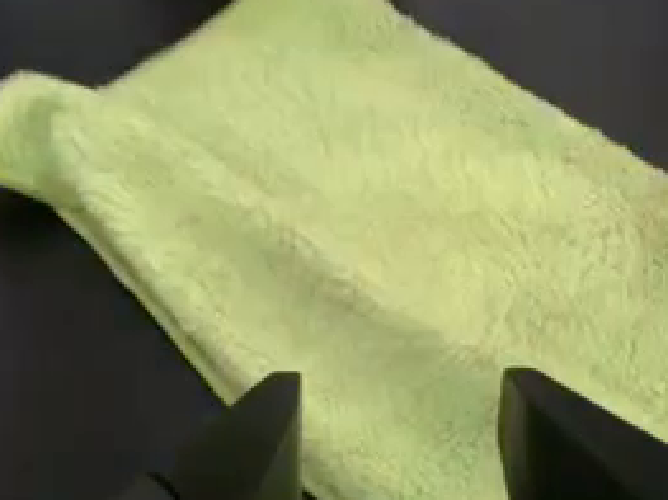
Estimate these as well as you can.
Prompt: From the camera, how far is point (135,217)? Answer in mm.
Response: It's roughly 225 millimetres from the lens.

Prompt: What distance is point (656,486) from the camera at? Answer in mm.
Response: Close to 71 millimetres.

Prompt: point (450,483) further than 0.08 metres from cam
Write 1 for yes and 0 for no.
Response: 1

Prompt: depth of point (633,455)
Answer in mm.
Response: Its depth is about 78 millimetres.

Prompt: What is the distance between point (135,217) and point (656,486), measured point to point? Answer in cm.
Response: Looks like 17.7 centimetres.

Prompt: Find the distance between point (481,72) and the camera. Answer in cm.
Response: Close to 26.4 centimetres.

